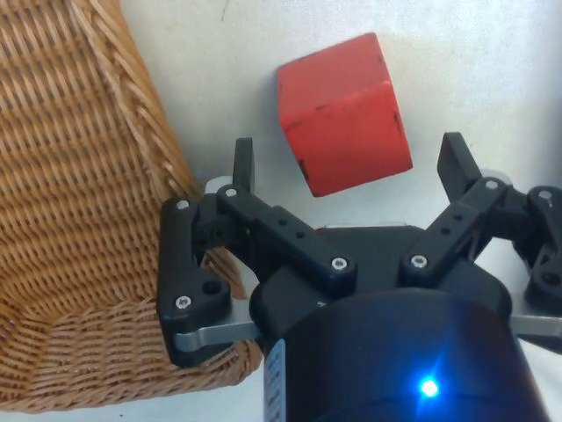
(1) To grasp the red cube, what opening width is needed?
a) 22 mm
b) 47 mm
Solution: b)
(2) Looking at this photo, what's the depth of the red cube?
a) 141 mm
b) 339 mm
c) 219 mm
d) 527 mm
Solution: c)
